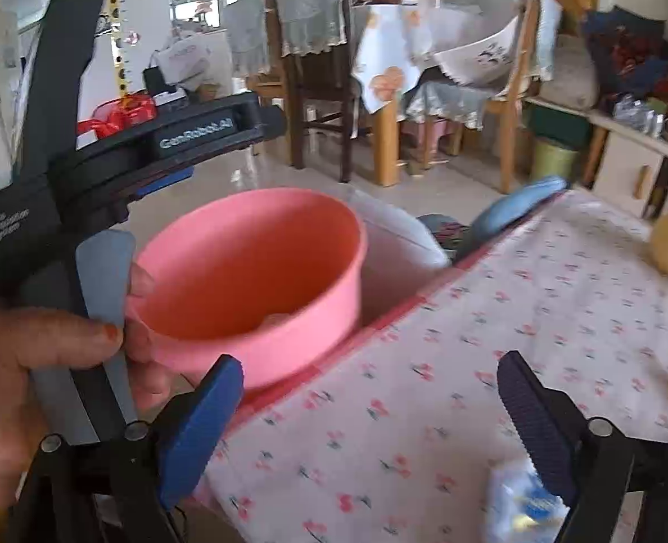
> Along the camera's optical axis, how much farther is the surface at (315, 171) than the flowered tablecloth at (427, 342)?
139.6 cm.
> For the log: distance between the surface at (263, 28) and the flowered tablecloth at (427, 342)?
155.0 cm.
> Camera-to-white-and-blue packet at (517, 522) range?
12.9 cm.
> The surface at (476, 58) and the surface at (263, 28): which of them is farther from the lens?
The surface at (263, 28).
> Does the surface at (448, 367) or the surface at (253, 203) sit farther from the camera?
The surface at (253, 203).
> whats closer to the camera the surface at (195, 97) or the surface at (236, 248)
The surface at (236, 248).
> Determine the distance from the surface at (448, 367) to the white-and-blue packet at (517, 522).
12.5 cm.
